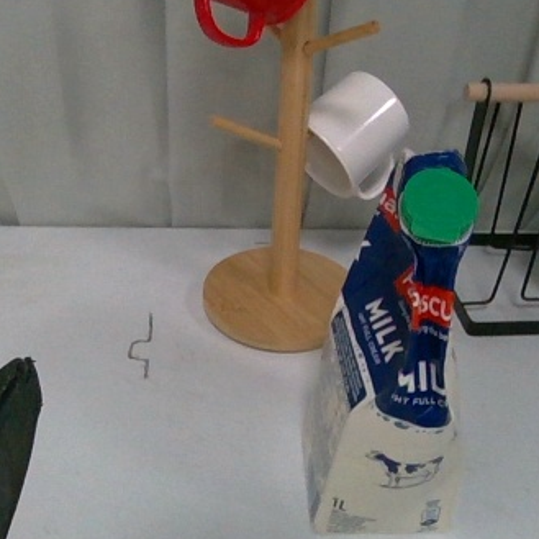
Q: Not the length, the width: how wide is the round green screw cap in cm? Round it. Reply in plain English.
A: The real width of the round green screw cap is roughly 3 cm.
